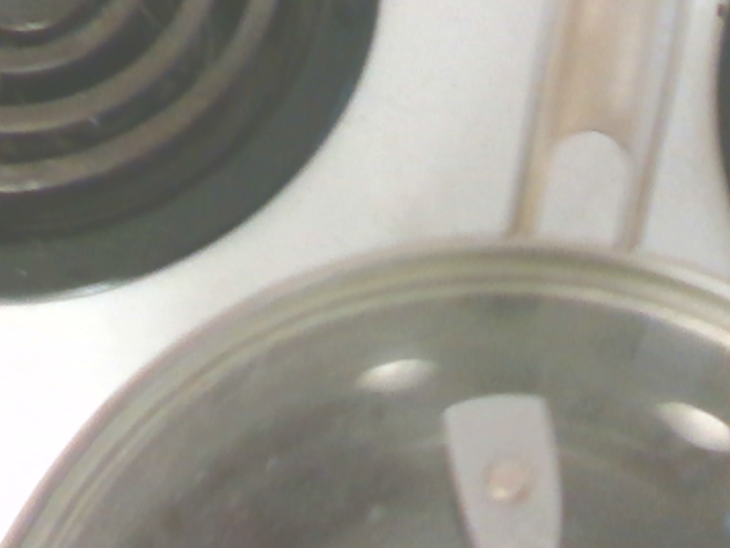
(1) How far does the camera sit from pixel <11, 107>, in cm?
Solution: About 32.2 centimetres
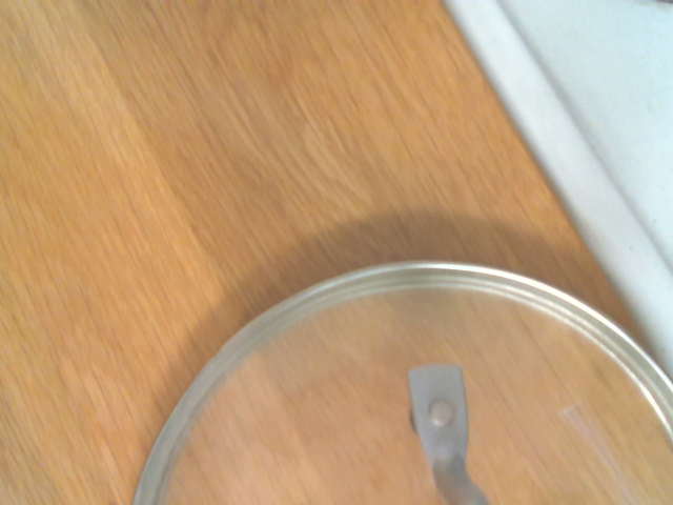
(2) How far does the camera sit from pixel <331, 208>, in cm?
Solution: About 19.4 centimetres
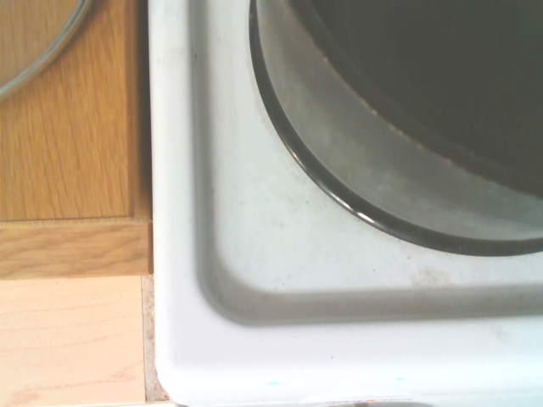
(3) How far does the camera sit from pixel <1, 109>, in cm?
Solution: About 20.0 centimetres
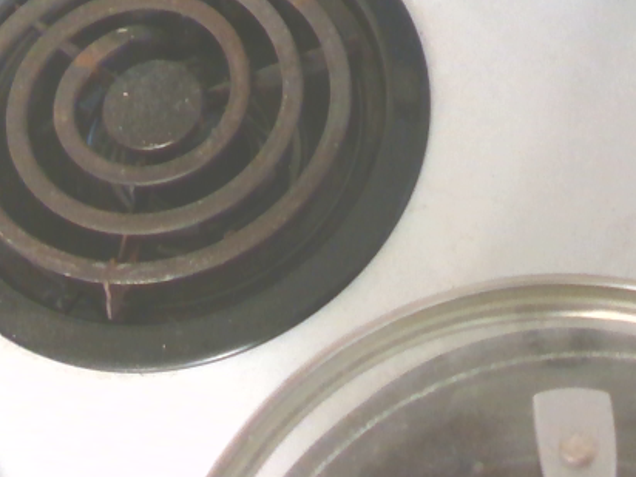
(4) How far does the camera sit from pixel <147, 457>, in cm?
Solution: About 29.8 centimetres
